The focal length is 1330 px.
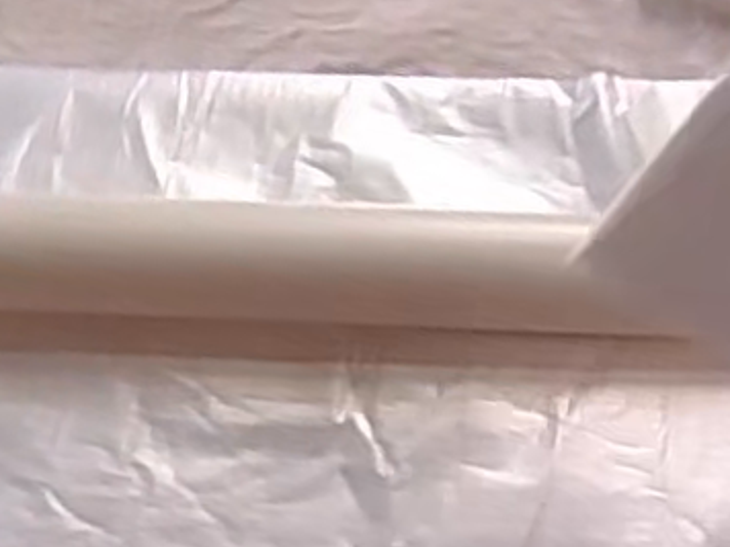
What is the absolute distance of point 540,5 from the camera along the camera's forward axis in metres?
0.516

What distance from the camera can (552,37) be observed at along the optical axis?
51.1 centimetres

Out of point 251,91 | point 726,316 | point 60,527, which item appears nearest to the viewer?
point 726,316

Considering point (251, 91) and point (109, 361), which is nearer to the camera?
point (109, 361)

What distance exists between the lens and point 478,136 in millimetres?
482

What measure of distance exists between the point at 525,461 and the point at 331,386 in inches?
2.63

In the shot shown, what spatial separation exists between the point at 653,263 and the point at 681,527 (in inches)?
4.63

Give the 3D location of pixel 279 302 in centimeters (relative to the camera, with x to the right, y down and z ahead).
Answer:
(-2.8, 0.9, 44.1)

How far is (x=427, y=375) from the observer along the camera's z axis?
43.8 cm

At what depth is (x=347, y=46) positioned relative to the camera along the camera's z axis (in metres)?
0.508

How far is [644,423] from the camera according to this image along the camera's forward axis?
0.429m

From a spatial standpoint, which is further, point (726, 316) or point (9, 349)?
point (9, 349)

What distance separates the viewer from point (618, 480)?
42.4cm

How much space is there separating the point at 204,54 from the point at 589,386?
19.4cm

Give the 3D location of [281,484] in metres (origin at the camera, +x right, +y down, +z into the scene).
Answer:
(-0.027, 0.067, 0.425)

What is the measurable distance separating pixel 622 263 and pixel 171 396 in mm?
164

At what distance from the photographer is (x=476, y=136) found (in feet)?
1.581

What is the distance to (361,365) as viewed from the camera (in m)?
0.439

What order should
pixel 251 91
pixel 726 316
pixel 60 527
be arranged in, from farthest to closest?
pixel 251 91 → pixel 60 527 → pixel 726 316

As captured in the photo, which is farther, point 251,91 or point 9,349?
point 251,91

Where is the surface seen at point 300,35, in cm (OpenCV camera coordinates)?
(-2.5, -9.1, 50.9)

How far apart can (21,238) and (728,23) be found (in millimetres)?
275

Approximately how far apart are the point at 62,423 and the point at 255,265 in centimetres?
8.1
